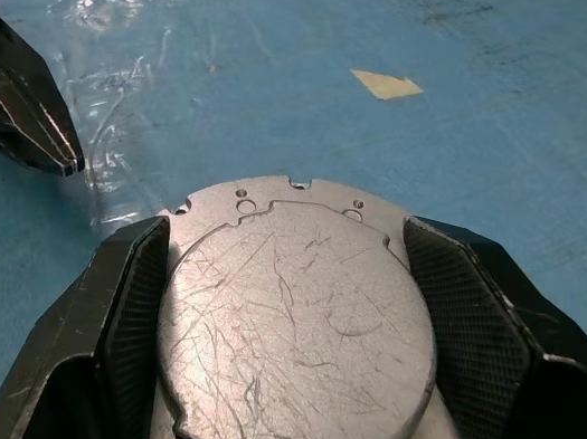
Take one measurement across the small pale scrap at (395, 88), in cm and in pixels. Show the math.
Physical size ≈ 3.1 cm
Endpoints: (362, 82), (419, 93)
Size in the image = √((419 − 362)² + (93 − 82)²) = 58 px
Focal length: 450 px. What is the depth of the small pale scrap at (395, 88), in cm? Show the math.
Depth = focal length × physical size ÷ size in the image = 450 × 3.1 ÷ 58 = 24.1 cm
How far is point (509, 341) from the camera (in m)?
0.06
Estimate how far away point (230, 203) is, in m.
0.11
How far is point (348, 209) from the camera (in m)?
0.11
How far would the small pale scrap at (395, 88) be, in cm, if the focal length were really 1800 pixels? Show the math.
Depth = focal length × physical size ÷ size in the image = 1800 × 3.1 ÷ 58 = 96.2 cm
